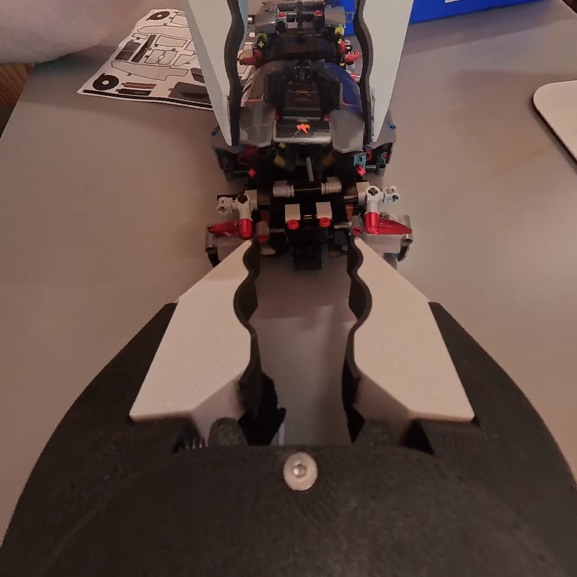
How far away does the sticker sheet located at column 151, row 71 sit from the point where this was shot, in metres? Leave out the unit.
0.285
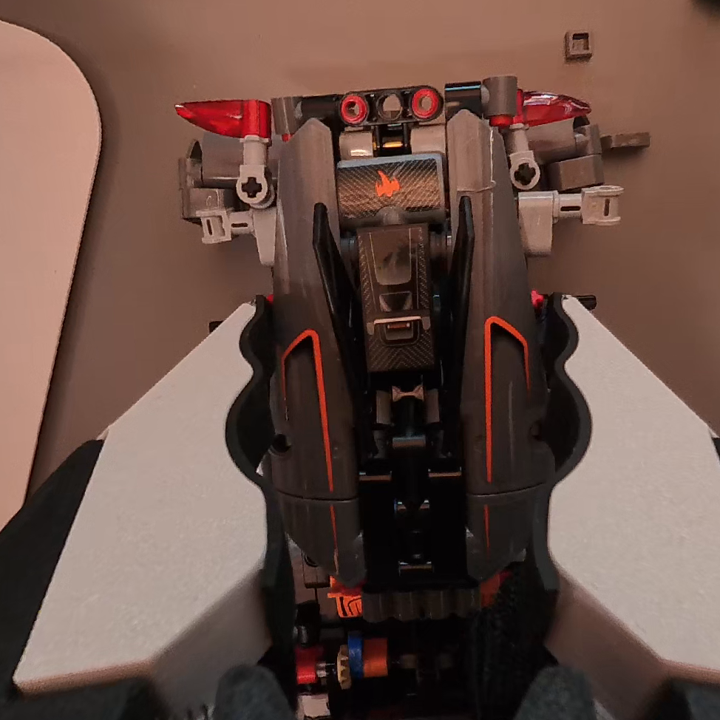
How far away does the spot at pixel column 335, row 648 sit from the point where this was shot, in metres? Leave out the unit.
0.160
